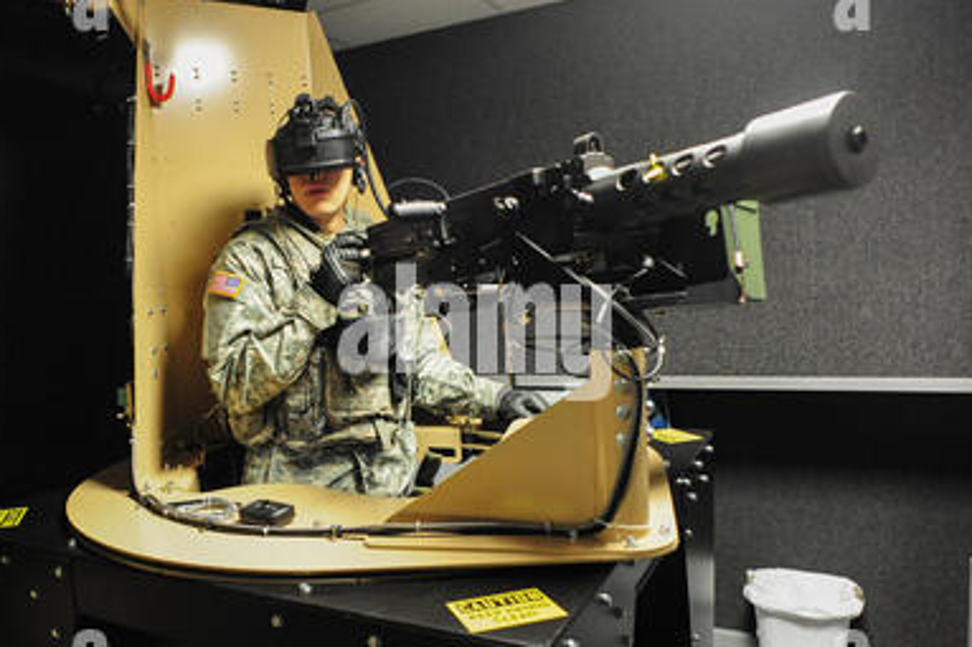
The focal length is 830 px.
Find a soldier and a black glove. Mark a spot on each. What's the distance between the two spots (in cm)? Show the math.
Soldier: at (315, 318), depth ≈ 174.2 cm
Black glove: at (341, 265), depth ≈ 156.0 cm
Difference across the image ≈ 12.3 cm
Depth difference = 174.2 - 156.0 = 18.2 cm
Total distance = sqrt(difference across the image^2 + depth difference^2) = sqrt(12.3^2 + 18.2^2) = 22.0 cm
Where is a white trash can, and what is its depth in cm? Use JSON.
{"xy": [803, 633], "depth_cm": 229.8}
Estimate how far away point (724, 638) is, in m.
2.630
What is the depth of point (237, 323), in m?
1.605
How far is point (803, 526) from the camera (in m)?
2.531
